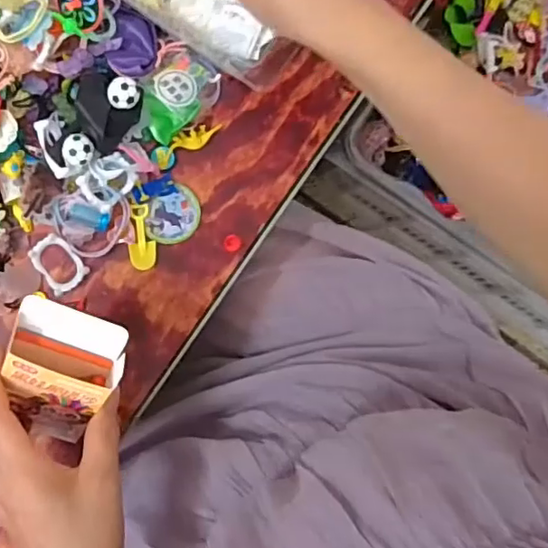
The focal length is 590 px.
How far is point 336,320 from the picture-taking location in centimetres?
51.2

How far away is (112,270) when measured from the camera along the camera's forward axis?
0.425 metres

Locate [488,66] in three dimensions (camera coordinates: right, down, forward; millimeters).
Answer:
(203, -210, 635)

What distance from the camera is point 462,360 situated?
1.632 ft

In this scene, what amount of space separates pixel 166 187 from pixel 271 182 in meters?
0.078

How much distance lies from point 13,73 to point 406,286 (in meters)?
0.365

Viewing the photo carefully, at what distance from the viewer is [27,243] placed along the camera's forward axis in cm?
40.9

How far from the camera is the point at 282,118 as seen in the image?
17.38 inches

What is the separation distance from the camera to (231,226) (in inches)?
17.20

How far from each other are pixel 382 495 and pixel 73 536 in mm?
170

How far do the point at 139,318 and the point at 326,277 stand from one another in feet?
0.564

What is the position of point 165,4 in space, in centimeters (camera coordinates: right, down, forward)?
(-7.9, -19.1, 39.7)

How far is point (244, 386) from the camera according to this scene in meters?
0.480

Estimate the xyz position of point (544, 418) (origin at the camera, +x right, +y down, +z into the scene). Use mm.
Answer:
(174, 95, 458)

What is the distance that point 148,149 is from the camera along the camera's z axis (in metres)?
0.420

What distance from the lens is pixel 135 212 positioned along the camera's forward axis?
1.376ft
